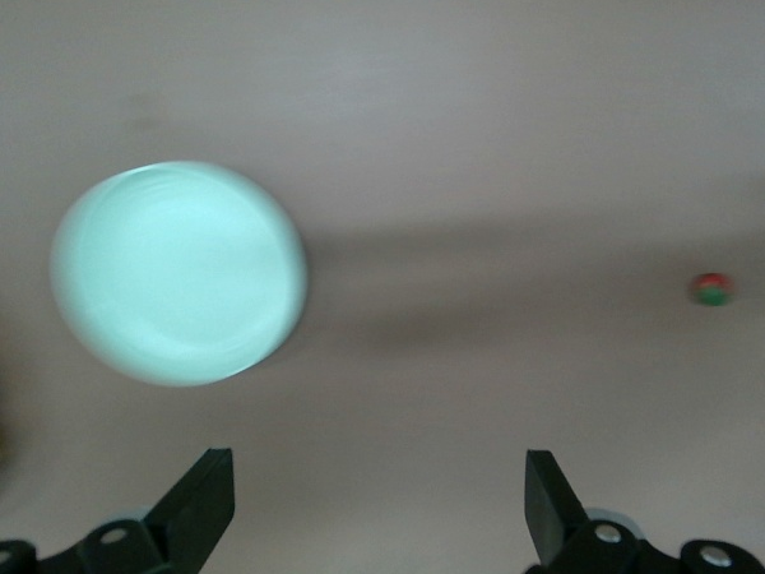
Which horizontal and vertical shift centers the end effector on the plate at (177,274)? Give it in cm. Left: 20.6 cm, then up: 3.5 cm
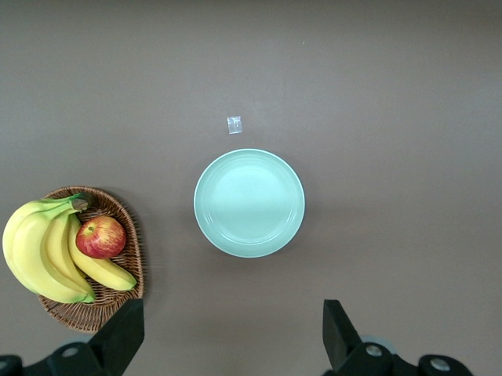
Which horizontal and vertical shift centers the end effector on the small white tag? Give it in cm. Left: 2.5 cm, then up: 14.8 cm
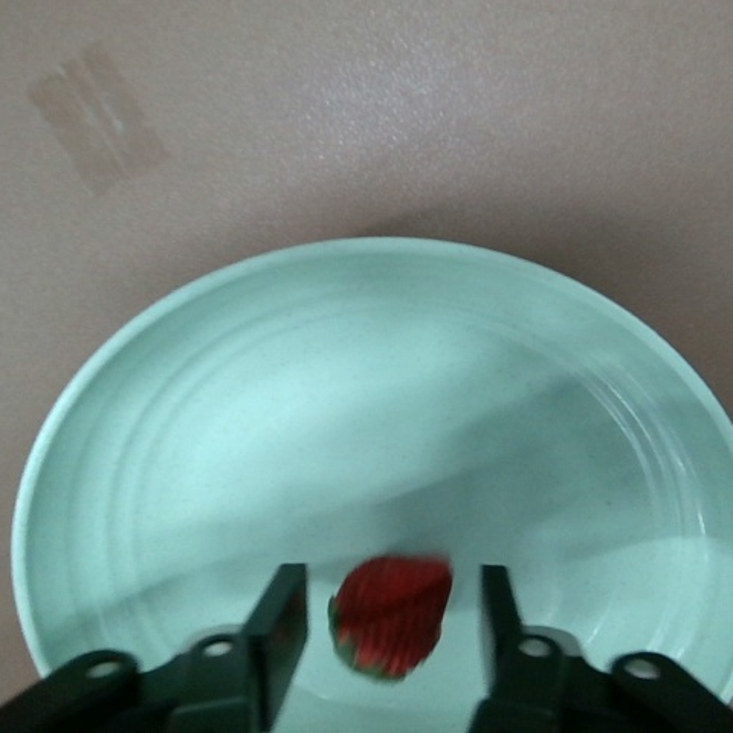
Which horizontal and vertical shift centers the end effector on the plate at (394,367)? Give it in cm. Right: 0.1 cm, then up: 6.4 cm
